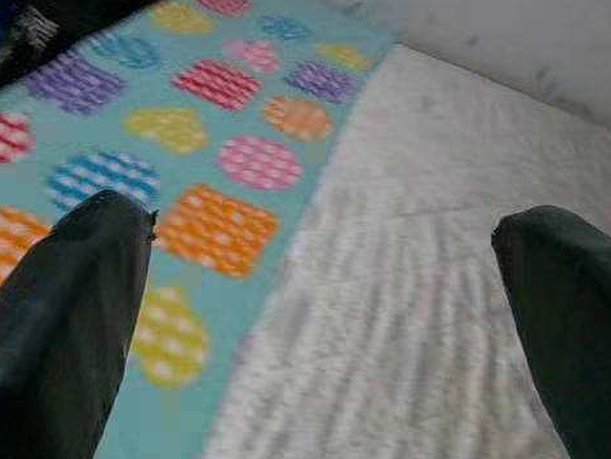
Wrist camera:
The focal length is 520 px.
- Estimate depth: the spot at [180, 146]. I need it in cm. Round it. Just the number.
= 78
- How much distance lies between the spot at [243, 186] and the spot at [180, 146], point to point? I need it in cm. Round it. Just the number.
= 12
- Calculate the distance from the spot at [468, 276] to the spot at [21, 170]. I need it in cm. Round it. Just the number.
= 61
